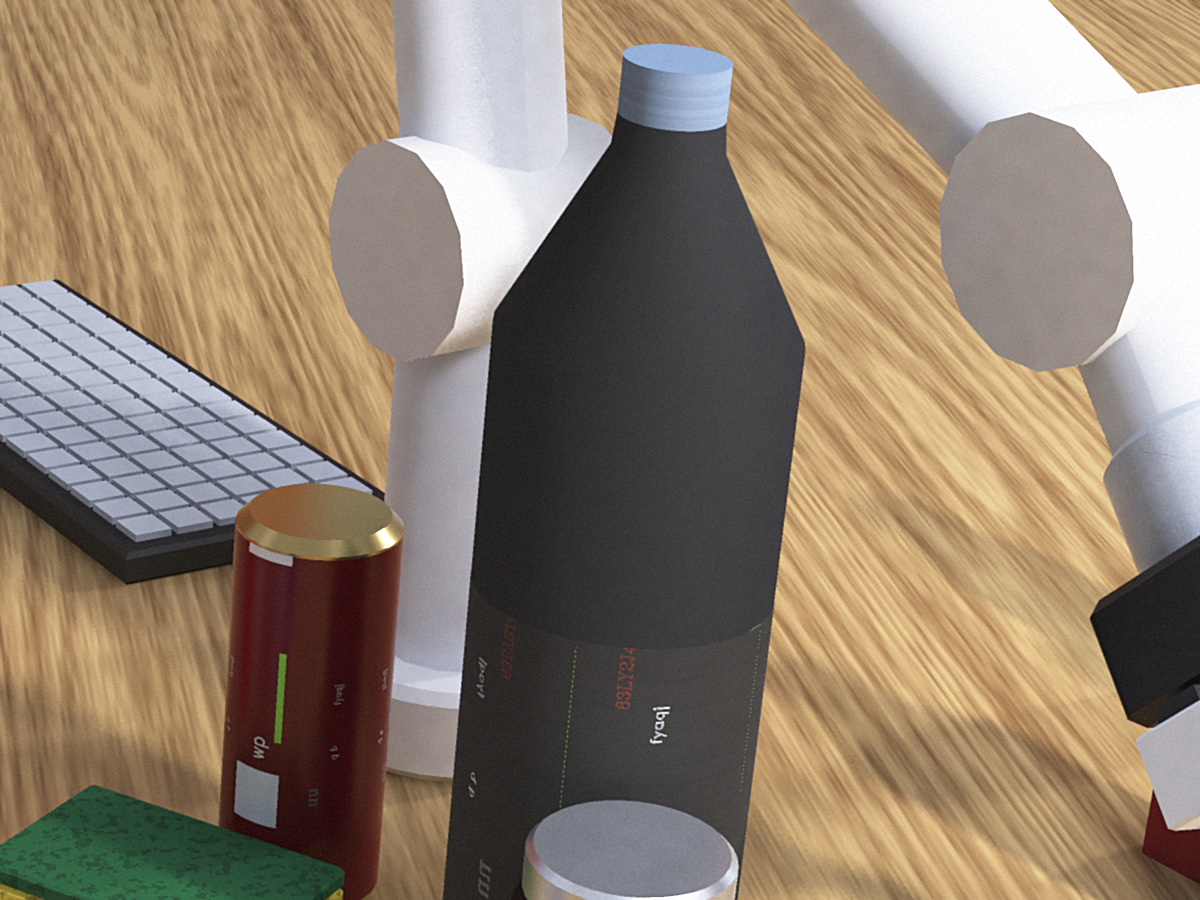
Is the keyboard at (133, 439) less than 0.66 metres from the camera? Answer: no
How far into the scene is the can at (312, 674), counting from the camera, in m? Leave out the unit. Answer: 1.002
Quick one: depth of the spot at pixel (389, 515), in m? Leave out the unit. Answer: 1.012
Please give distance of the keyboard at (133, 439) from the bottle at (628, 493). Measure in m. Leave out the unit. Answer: 0.531
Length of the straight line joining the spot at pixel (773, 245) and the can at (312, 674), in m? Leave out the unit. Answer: 0.791
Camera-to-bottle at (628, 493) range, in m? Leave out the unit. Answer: 0.871
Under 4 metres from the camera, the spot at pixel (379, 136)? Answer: yes
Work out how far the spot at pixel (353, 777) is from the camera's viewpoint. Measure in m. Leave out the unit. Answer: 1.022
